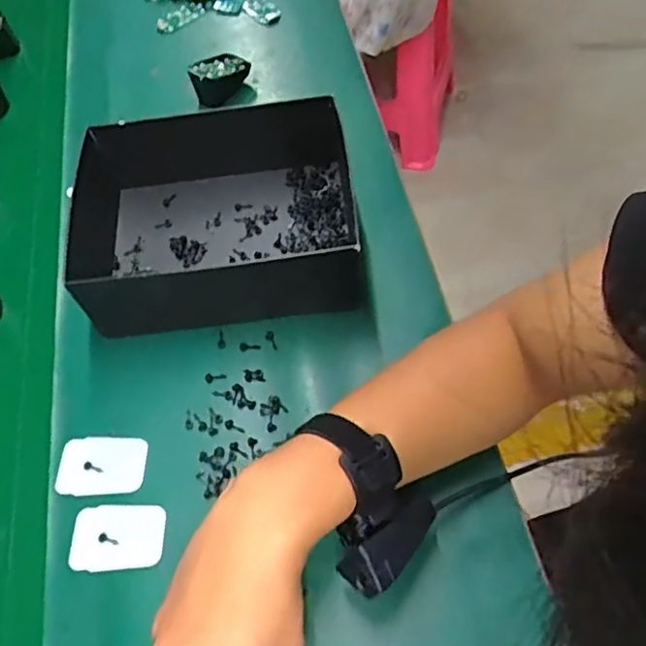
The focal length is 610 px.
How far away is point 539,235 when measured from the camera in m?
1.68

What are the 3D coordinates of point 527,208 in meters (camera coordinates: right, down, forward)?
(0.564, -0.317, 1.690)

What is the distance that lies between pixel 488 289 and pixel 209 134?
44.87 inches

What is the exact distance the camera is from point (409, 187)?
1.47 meters

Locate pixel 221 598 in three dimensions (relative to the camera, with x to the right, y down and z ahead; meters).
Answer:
(-0.053, 0.146, 0.323)

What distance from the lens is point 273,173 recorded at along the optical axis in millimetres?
622

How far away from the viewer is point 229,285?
49.3cm

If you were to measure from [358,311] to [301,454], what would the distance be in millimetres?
200

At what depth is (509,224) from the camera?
1.64 m

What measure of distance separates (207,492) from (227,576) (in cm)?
14.1

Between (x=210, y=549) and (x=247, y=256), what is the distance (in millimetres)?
302

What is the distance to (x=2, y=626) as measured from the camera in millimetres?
445

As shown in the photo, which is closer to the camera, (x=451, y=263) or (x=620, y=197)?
(x=451, y=263)

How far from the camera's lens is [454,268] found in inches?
60.99

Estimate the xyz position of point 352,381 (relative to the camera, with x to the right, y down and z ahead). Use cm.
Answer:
(2.4, 4.8, 49.7)

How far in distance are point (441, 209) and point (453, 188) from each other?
6.8cm

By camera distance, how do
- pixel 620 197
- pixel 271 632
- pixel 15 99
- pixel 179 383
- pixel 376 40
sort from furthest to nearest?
pixel 620 197 > pixel 376 40 > pixel 15 99 > pixel 179 383 > pixel 271 632

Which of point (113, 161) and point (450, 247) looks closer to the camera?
point (113, 161)

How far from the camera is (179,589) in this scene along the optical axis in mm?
332

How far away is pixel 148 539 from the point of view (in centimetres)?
44.4

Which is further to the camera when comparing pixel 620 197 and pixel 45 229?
pixel 620 197

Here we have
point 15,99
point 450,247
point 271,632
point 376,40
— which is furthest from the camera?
point 450,247

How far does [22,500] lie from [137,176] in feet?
1.03
